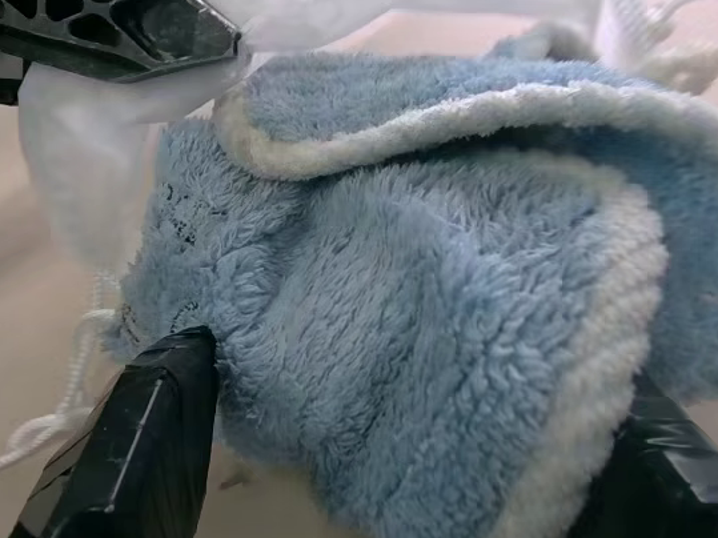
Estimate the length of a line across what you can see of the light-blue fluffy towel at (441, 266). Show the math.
Real span ≈ 7.4 cm
Edge pixels: (295, 465), (591, 64)
Span in the image = √((591 - 295)² + (465 - 64)²) = 498 px
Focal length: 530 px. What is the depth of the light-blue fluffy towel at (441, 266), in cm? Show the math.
Depth = focal length · real span / span in the image = 530 · 7.4 / 498 = 7.9 cm
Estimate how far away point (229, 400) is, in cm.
9.3
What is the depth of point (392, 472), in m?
0.07
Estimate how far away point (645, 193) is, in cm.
6.5
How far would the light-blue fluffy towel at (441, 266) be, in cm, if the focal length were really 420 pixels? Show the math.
Depth = focal length · real span / span in the image = 420 · 7.4 / 498 = 6.2 cm
